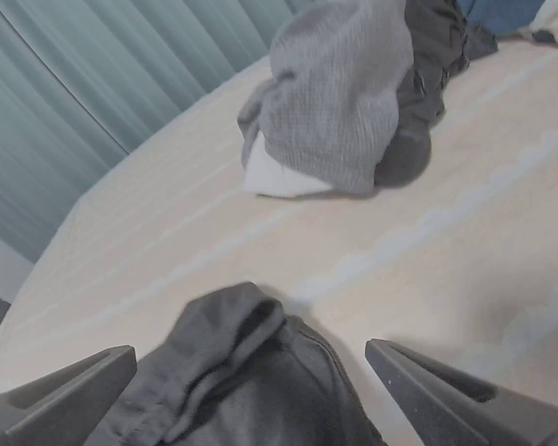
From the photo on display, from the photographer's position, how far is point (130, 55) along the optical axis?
3.143 feet

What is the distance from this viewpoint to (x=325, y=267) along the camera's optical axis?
0.535 ft

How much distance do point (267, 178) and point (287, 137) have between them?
0.183 feet

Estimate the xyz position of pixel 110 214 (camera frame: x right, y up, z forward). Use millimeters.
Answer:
(-423, 21, 548)

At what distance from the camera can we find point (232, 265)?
20.6 centimetres

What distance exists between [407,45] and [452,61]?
8.0 cm

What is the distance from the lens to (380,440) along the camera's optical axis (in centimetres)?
8.5

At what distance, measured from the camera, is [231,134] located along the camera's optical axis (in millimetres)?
433

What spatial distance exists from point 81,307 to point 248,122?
36.9 centimetres

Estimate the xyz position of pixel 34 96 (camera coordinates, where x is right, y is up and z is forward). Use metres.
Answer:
(-1.354, 0.731, 0.924)

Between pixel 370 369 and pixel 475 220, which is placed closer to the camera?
pixel 370 369

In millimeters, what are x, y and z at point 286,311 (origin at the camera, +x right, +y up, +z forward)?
(6, -55, 154)

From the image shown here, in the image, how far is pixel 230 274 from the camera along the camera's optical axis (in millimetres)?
200

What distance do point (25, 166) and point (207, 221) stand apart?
1.889 meters

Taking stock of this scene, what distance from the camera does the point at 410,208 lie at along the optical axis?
0.159 m

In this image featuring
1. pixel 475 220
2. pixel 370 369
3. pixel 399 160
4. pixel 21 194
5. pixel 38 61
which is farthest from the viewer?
pixel 21 194

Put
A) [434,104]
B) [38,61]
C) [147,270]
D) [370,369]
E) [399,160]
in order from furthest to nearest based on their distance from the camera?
[38,61], [147,270], [434,104], [399,160], [370,369]

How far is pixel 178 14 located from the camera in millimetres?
891

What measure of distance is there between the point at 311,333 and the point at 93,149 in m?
1.642

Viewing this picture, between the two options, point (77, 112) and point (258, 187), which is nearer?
point (258, 187)

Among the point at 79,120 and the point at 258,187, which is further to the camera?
the point at 79,120

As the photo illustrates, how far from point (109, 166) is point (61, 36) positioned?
2.617ft

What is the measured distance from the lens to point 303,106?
153mm
